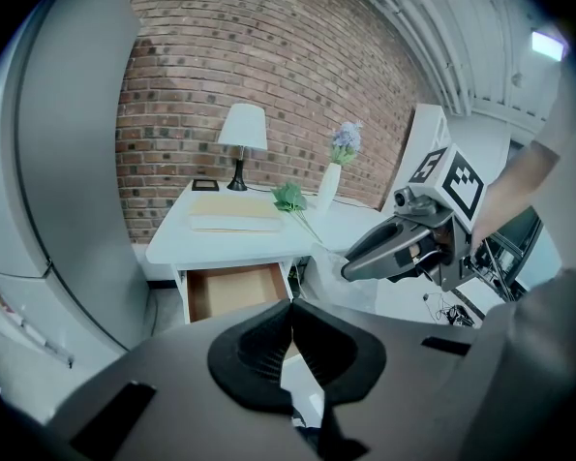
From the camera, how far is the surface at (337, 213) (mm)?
692 mm from the camera.
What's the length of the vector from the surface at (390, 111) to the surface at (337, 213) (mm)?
I get 1261 mm.
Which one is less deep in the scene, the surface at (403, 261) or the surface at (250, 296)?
Pretty sure it's the surface at (403, 261).
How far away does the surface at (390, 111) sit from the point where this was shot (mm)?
Looks like 959 mm.
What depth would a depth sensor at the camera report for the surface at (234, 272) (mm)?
Roughly 490 mm from the viewpoint.
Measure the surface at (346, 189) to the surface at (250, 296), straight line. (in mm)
I get 1123 mm.
